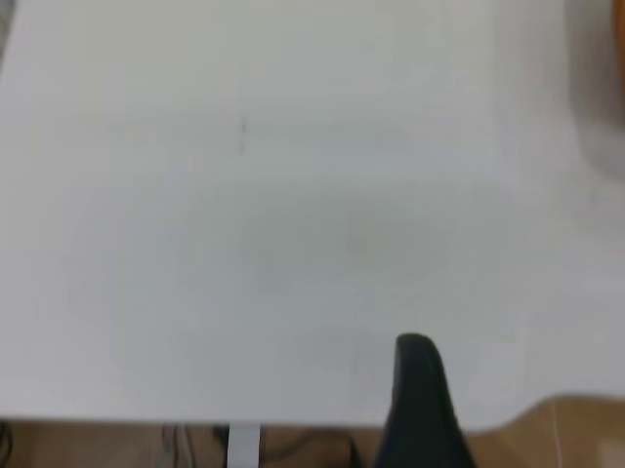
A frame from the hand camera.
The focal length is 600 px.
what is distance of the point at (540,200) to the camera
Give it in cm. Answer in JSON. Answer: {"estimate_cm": 46.1}
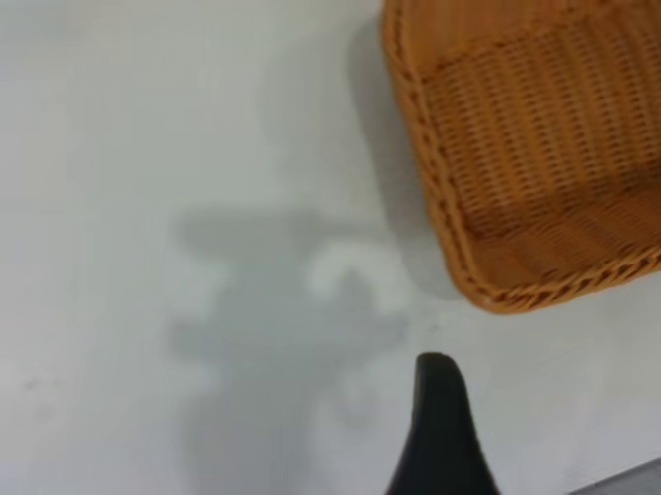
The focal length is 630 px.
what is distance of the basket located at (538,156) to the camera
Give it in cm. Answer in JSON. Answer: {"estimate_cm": 44.5}
